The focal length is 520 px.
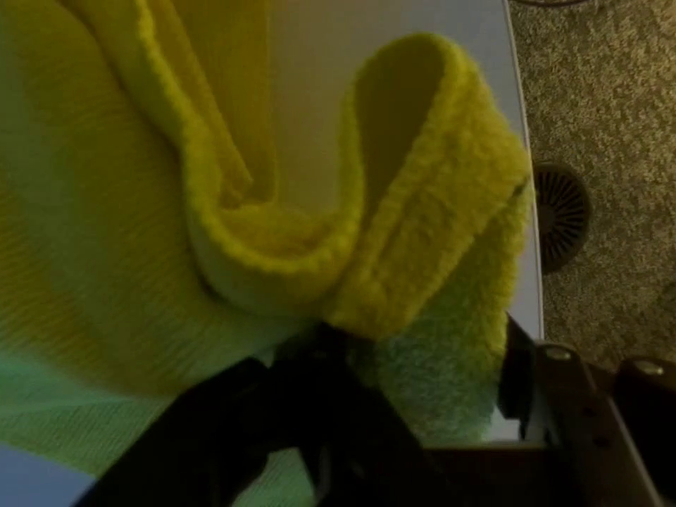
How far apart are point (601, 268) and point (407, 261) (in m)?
1.090

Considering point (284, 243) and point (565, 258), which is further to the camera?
point (565, 258)

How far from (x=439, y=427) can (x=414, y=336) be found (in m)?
0.029

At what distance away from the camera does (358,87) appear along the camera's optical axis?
126 mm

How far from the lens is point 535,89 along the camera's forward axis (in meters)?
0.962

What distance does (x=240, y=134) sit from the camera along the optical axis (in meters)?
0.156

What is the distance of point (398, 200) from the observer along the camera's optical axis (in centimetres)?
11.8

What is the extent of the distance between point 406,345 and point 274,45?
9.7 cm

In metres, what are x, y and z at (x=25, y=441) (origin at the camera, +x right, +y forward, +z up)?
(-0.091, 0.146, -0.055)

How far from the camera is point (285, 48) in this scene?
0.514ft

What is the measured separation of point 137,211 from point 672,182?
47.24 inches

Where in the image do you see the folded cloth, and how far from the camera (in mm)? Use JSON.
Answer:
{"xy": [36, 233], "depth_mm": 118}

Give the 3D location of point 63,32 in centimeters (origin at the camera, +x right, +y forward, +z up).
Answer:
(-6.4, 11.8, 5.2)

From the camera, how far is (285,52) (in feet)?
0.515

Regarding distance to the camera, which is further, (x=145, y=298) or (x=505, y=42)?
(x=505, y=42)

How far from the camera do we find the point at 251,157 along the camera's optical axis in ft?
0.518

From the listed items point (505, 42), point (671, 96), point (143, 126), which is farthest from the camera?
point (671, 96)

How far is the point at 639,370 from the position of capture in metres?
0.119
